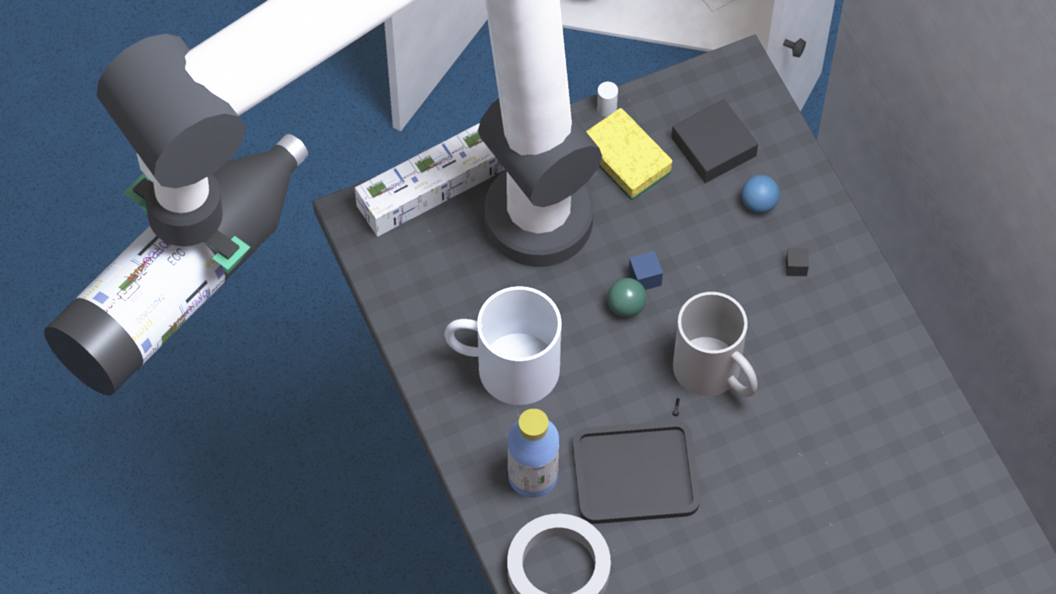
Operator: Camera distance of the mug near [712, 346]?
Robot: 2.84 meters.
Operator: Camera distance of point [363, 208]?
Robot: 2.90 meters.
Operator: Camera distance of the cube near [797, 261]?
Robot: 2.87 meters.
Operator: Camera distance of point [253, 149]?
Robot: 4.02 meters.
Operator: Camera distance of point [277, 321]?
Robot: 3.88 meters.
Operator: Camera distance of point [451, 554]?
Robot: 3.71 meters.
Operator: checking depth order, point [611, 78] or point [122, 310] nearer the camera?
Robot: Point [122, 310].
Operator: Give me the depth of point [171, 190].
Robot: 2.36 meters.
